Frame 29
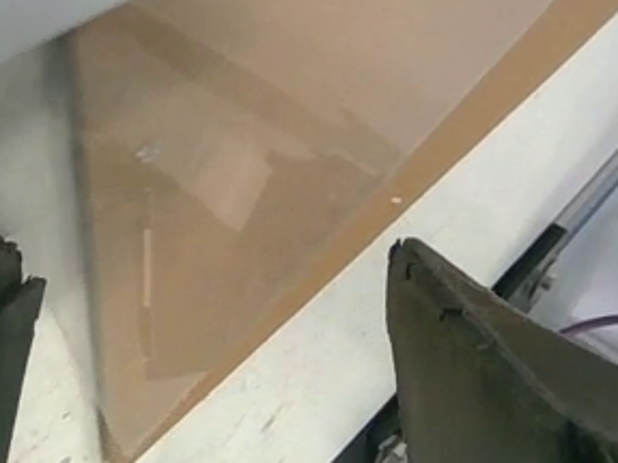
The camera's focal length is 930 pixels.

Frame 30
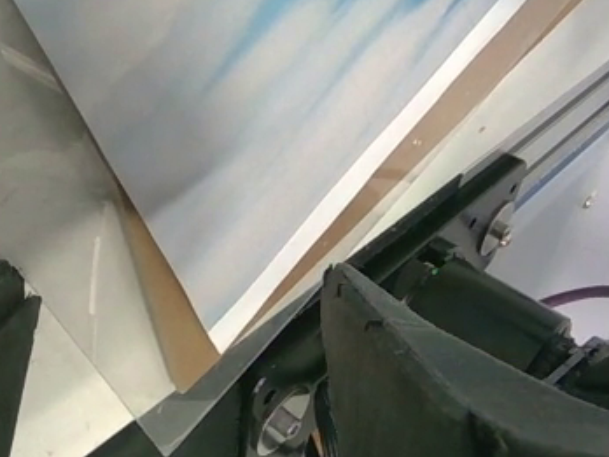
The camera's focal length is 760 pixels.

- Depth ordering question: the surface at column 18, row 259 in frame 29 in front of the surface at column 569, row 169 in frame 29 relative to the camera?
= Yes.
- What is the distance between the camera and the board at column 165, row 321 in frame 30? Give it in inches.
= 7.8
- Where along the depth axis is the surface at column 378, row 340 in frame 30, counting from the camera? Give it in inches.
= 4.1
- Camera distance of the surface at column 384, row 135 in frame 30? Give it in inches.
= 9.7
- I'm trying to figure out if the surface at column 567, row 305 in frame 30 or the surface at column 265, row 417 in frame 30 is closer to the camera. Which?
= surface at column 265, row 417 in frame 30
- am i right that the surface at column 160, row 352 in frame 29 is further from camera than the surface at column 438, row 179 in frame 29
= No.
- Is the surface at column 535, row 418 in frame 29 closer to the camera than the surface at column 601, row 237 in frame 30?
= Yes.
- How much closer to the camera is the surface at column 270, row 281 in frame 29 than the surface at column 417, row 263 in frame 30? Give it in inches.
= 2.6
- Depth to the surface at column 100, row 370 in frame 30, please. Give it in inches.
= 7.4
